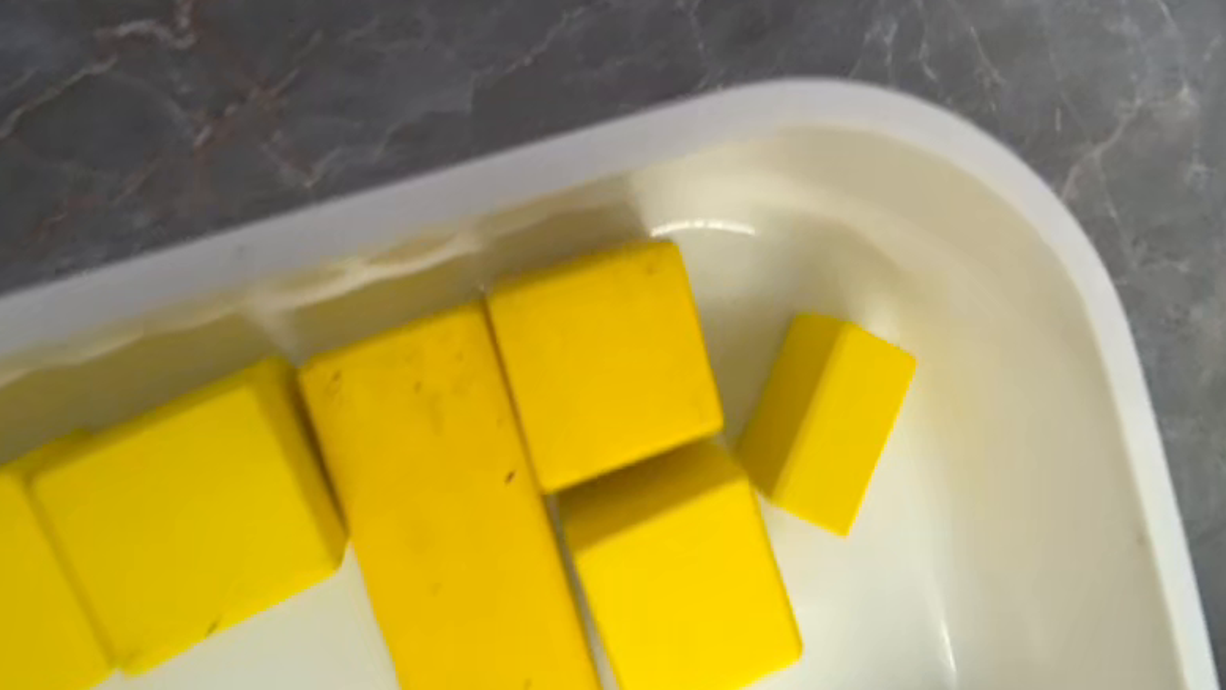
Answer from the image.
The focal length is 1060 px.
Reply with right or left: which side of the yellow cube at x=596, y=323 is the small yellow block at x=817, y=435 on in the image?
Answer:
Right.
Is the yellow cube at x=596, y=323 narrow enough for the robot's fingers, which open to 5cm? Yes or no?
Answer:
Yes.
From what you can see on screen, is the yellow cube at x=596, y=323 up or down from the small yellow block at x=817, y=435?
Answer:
Up.
